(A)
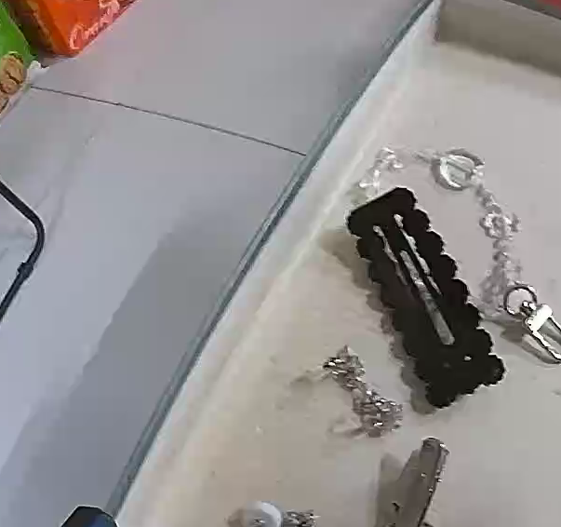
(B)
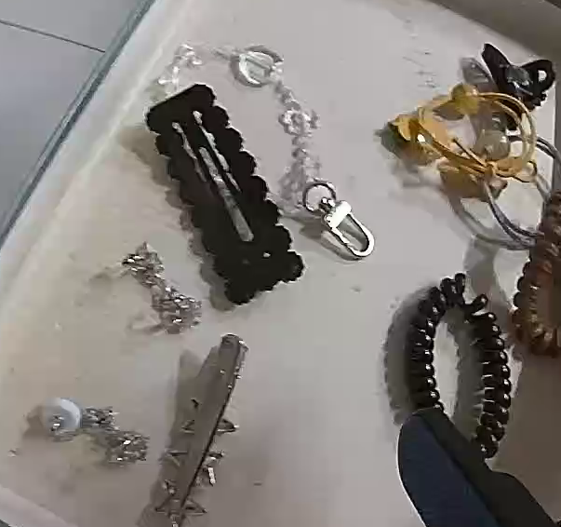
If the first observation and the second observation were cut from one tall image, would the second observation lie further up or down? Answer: down
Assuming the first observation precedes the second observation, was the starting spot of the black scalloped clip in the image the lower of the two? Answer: yes
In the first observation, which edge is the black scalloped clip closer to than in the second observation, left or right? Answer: right
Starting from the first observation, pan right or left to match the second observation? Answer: right
